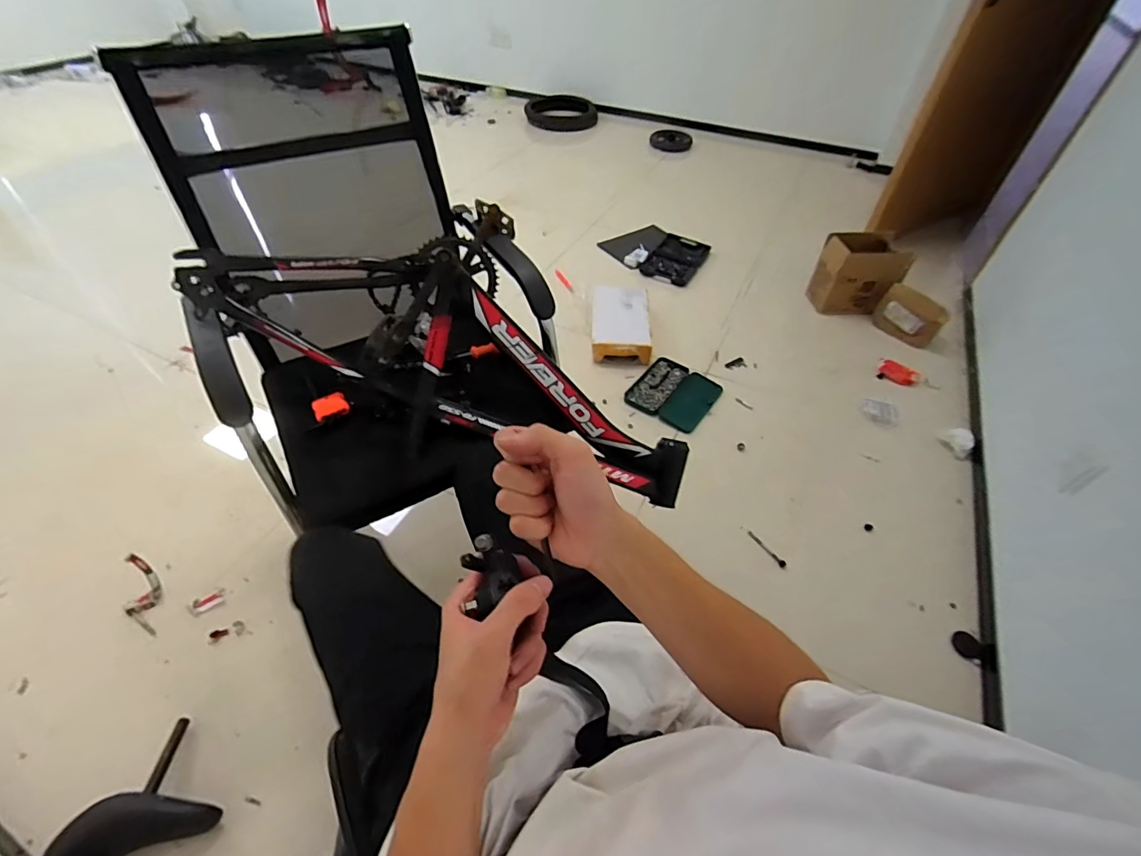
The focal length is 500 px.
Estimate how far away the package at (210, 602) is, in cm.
112.9
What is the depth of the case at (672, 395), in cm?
162.1
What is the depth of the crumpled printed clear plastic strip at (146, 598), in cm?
113.8
